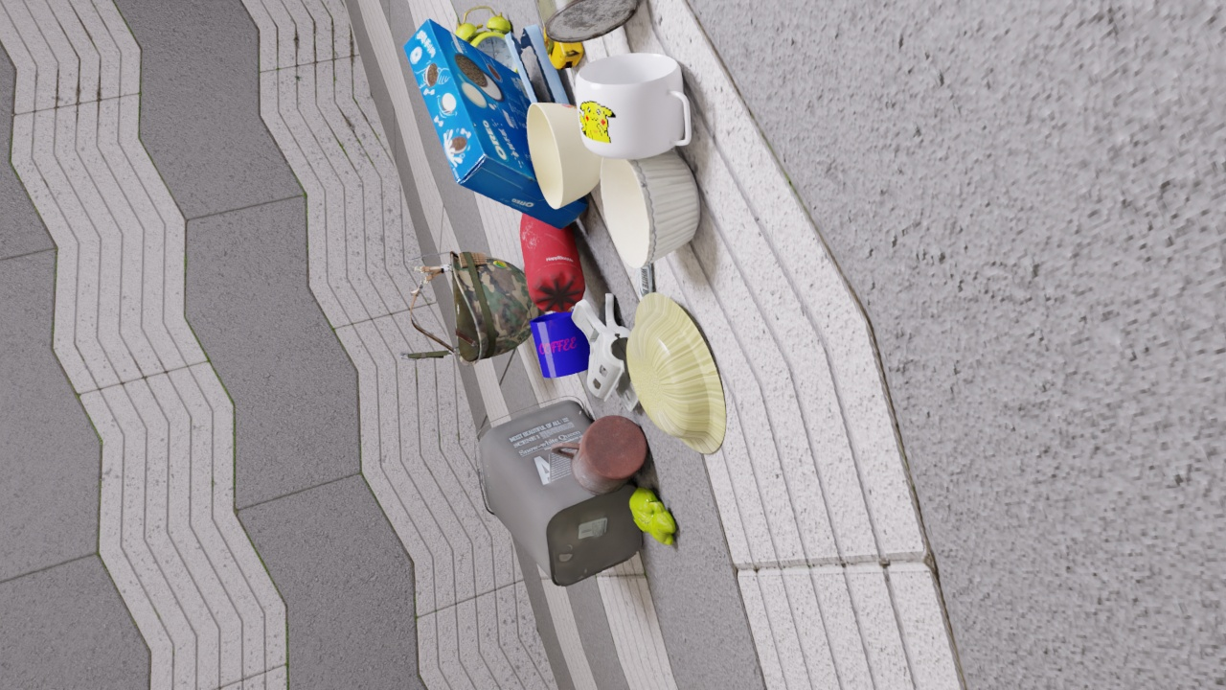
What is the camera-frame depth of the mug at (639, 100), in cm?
76.7
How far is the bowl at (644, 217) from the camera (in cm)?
82.8
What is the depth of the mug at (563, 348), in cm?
130.5
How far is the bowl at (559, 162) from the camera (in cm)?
99.2
